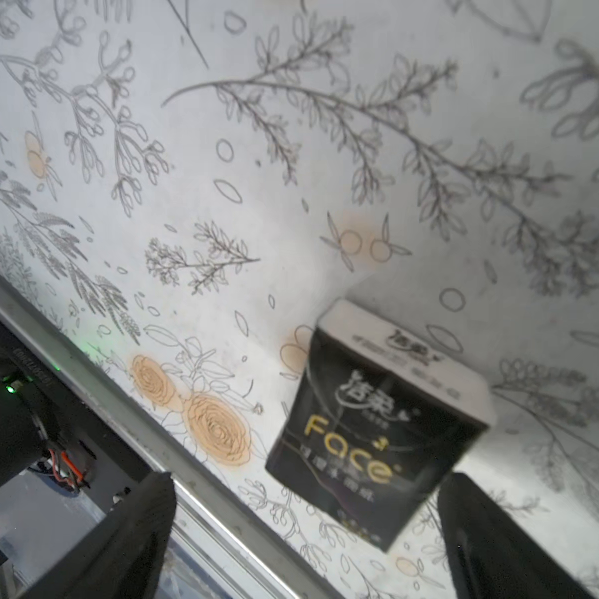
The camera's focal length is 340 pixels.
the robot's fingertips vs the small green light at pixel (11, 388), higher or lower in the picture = lower
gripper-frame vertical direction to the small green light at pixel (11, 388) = down
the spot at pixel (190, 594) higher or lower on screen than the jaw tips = lower
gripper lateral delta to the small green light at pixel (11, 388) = left 0.178m
